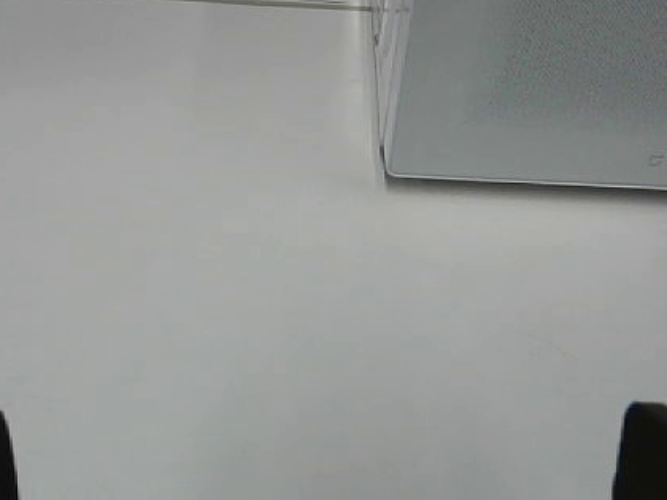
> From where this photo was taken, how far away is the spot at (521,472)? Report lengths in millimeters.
381 millimeters
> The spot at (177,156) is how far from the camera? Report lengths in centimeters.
53.2 centimeters
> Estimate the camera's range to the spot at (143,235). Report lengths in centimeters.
48.0 centimeters
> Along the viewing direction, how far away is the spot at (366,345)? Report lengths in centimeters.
42.9 centimeters
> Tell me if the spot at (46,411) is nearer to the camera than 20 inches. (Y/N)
Y
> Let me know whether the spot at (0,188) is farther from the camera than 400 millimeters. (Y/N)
Y
